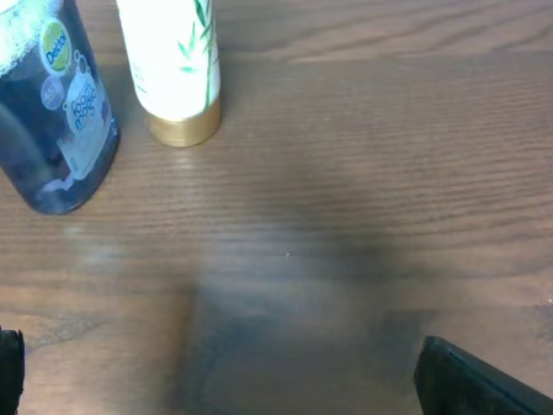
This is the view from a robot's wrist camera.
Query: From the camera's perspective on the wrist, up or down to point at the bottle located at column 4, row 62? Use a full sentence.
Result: In the camera picture, the jaws need to travel toward the bottle located at column 4, row 62 by going up.
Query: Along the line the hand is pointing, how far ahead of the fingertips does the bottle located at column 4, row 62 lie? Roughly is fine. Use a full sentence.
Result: Measured along the approach axis, the fingertips are short of the bottle located at column 4, row 62 by 90 millimeters.
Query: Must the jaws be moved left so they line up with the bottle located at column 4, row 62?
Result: yes
